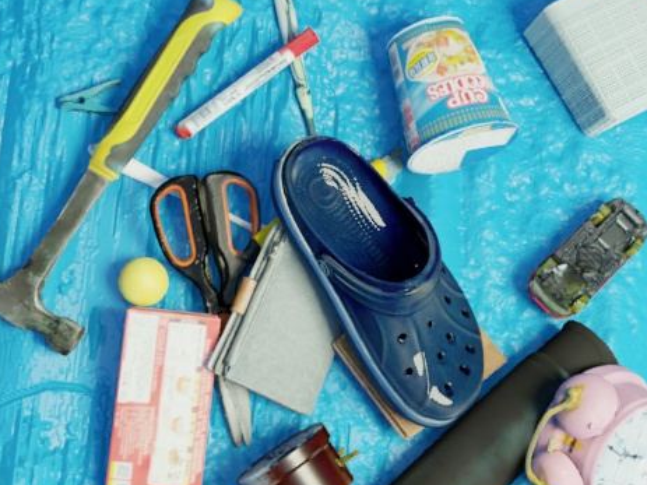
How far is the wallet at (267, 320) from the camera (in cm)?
103.9
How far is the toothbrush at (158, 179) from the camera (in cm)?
107.7
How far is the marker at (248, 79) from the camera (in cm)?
109.2
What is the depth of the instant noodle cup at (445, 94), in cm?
108.0
